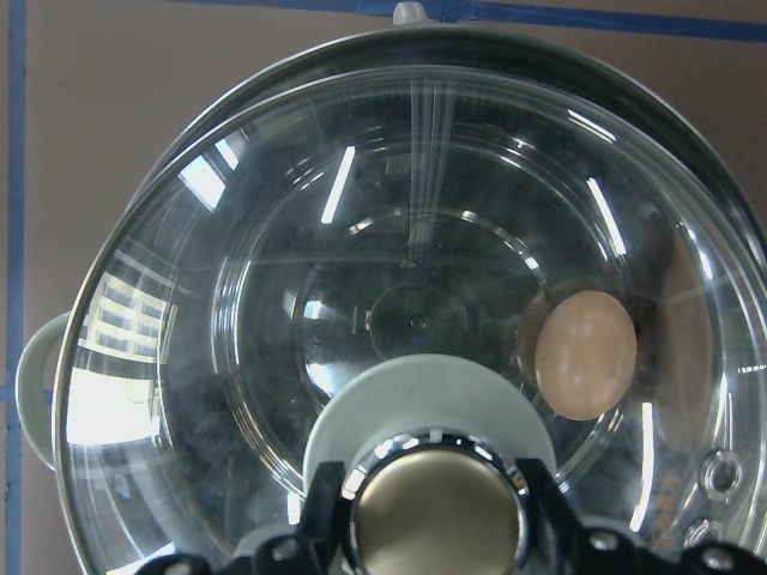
Treated as a south-up map, would the lid lie to the south of the egg at 587,340?
Answer:
Yes
For someone opposite the camera, to bring the lid closer to the egg at 587,340, should I say move it to your left or right?
Answer:
Left
If the column index for the lid were accidentally copied from the egg at 587,340, would it be too large or too small, with columns numbered left to right?
Answer:
Too large
Sweeping upward from the bottom border of the picture, would the lid be reached before the egg at 587,340?
Answer:
No
